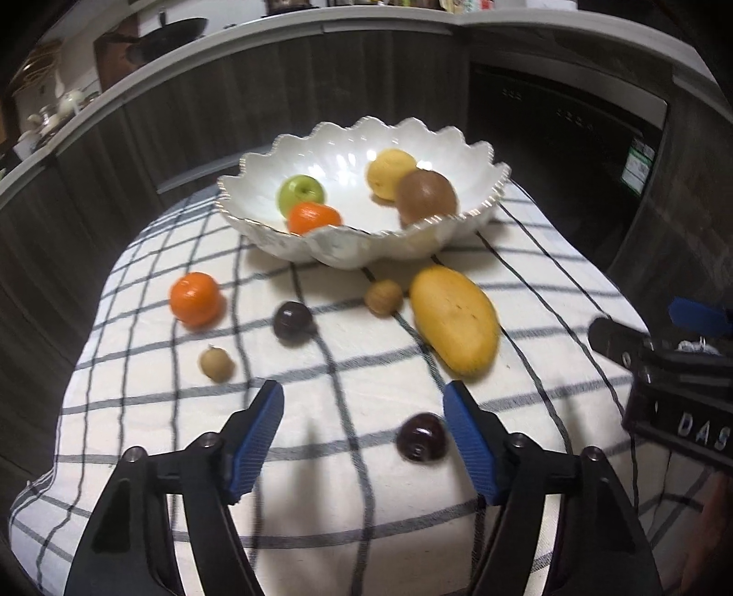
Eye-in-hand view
The distance from the camera to the spot at pixel (344, 100) is 61.9 cm.
Between the yellow fruit at pixel (390, 172) and the mango at pixel (454, 321), the object deeper in the scene is the yellow fruit.
The white scalloped bowl at pixel (440, 229) lies at roughly 16.7 cm from the camera.
Looking at the brown kiwi at pixel (426, 195) and the spot at pixel (450, 294), the one further back is the brown kiwi at pixel (426, 195).
Of the two, the green apple at pixel (300, 195) and the spot at pixel (540, 398), the farther is the green apple at pixel (300, 195).
Of the spot at pixel (308, 272) and the spot at pixel (247, 462), the one with the larger depth is the spot at pixel (308, 272).
The z-distance from the camera to the spot at pixel (544, 452) is 6.3 cm.
In camera coordinates, the spot at pixel (353, 301) has a depth of 21.7 cm.
